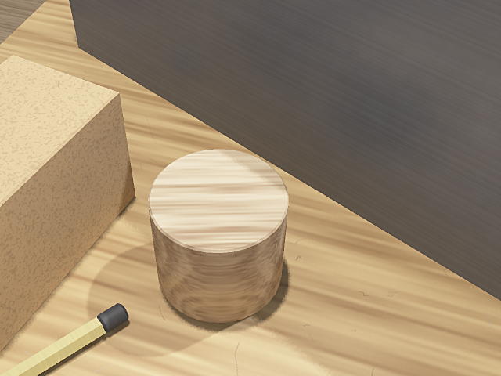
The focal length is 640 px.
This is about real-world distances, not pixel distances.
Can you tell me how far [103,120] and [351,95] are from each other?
0.09 metres

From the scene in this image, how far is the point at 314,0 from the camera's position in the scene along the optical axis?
22.7cm

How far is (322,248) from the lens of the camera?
0.26 meters

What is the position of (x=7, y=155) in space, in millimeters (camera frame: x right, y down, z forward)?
(-81, -11, 215)

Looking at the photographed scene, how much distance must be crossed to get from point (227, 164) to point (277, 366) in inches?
2.93

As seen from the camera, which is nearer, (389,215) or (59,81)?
(59,81)

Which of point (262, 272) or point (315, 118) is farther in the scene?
point (315, 118)

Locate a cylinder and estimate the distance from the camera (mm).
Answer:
(218, 233), 212 mm

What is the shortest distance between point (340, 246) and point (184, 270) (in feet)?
0.25

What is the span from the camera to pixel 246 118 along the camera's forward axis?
0.29 m

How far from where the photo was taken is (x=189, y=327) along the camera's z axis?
23.7 cm

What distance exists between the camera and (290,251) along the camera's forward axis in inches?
10.35

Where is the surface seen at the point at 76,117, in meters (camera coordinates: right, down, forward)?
(-0.062, -0.025, 0.229)

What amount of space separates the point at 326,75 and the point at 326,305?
8.7 cm

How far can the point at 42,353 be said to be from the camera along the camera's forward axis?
8.70 inches

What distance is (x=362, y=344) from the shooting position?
23.4cm

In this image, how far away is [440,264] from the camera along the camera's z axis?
26.0 centimetres

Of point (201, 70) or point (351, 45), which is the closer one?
point (351, 45)
